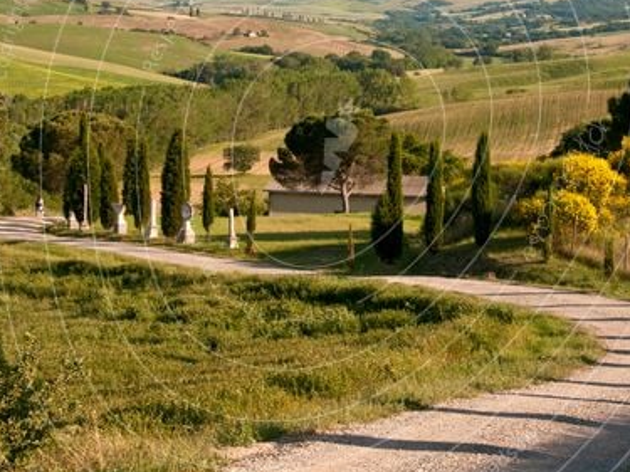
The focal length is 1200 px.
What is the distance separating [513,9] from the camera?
3793cm

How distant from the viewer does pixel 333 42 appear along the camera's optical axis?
4364cm

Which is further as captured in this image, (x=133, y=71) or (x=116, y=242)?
(x=133, y=71)

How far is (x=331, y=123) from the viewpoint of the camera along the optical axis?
44125 millimetres

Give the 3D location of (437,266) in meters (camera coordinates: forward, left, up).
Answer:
(32.09, -3.28, -0.81)

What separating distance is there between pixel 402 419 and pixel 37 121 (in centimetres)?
3659

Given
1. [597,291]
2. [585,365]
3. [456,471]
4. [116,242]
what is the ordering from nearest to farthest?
[456,471] < [585,365] < [597,291] < [116,242]

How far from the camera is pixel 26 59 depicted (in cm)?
5563

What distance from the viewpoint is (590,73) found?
55157mm

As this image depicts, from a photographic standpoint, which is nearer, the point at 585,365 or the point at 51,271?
the point at 585,365

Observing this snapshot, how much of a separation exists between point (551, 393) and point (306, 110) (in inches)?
1364

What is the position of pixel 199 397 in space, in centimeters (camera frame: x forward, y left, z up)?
(1571, 151, -209)

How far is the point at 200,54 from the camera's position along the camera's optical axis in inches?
2103

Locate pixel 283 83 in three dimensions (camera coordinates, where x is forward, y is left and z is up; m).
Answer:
(49.71, 1.33, 6.36)

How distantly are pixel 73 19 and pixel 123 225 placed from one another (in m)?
22.4

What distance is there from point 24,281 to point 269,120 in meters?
23.3

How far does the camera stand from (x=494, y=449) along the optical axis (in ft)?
39.4

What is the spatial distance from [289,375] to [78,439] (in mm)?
4853

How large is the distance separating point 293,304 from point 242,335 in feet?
8.76

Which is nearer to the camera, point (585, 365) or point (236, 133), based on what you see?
point (585, 365)

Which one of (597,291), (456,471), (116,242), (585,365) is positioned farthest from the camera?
(116,242)

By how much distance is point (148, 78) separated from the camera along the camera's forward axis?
55.5 meters

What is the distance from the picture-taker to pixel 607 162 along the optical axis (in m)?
30.7
